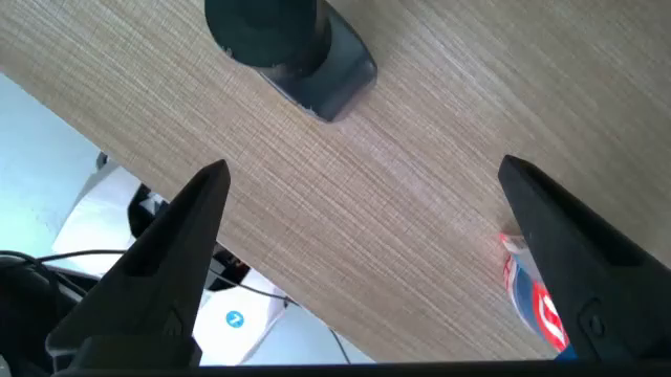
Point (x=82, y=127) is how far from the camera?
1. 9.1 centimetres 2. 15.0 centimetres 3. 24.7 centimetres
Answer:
3
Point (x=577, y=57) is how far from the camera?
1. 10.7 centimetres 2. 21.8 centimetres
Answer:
2
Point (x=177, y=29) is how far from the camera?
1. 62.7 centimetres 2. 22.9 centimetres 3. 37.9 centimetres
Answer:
2
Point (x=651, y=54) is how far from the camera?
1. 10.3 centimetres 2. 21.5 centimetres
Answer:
2
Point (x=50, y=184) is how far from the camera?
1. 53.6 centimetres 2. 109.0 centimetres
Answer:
2
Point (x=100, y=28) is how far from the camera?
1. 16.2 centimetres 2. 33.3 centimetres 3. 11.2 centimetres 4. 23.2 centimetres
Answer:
4
